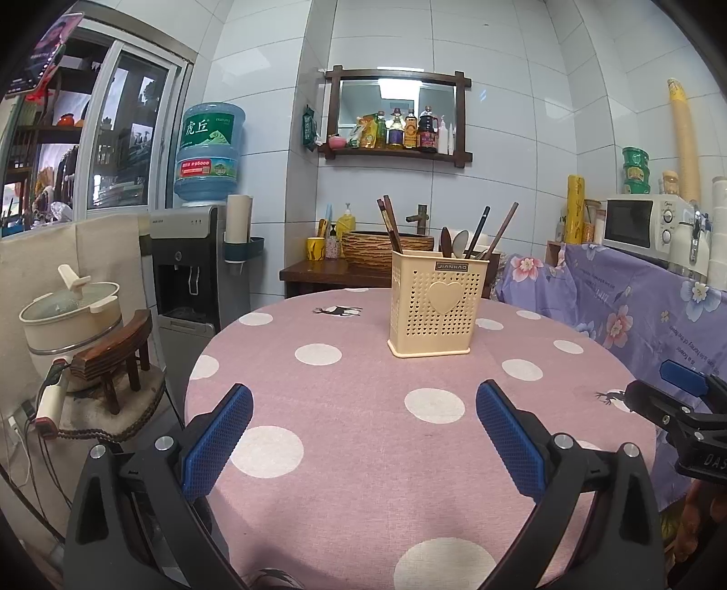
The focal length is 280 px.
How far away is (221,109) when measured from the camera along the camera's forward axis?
726 millimetres

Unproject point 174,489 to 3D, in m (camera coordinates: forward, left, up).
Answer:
(0.045, 0.046, -0.045)

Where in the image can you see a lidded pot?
[73,318]

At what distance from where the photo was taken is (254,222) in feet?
3.47

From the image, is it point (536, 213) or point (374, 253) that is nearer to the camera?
point (374, 253)

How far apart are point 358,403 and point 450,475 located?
0.455ft

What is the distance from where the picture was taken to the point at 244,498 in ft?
0.55

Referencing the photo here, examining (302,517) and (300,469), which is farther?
(300,469)

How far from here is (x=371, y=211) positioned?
54.41 inches

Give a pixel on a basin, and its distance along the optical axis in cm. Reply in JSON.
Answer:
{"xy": [364, 254], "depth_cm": 104.3}

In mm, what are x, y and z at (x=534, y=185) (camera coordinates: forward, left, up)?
(1223, -935, 654)

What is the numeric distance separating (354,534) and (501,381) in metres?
0.29

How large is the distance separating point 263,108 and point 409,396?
3.944 ft

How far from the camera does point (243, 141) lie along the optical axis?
3.135ft

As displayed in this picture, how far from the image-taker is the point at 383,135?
3.922ft

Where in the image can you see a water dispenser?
(200, 268)

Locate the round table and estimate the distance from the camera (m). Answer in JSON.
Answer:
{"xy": [355, 409], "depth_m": 0.298}

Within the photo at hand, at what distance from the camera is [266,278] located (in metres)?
1.12

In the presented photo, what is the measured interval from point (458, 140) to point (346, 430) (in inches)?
56.19

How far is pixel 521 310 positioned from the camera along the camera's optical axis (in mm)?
688

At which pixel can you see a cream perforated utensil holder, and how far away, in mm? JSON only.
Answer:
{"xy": [436, 303], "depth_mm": 401}
